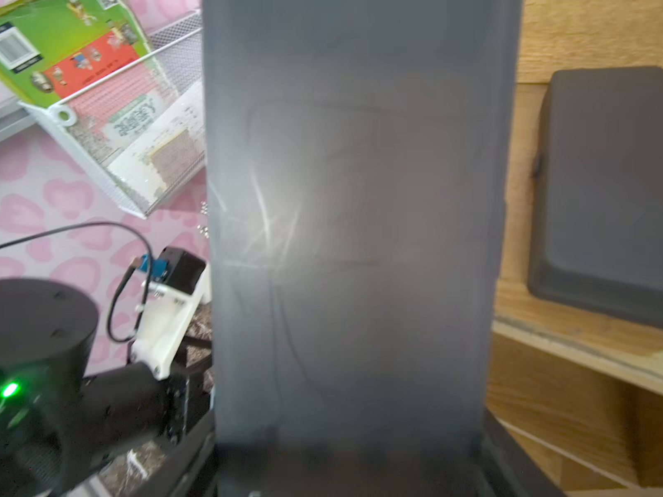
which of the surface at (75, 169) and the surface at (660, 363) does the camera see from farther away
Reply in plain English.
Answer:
My answer is the surface at (75, 169).
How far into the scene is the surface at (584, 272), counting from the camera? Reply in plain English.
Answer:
Somewhere near 0.126m.
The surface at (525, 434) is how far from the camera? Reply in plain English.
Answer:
The surface at (525, 434) sits about 0.072m away.
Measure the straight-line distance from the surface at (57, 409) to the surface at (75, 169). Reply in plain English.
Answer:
Roughly 0.487m.
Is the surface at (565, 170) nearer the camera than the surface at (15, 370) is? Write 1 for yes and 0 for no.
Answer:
0
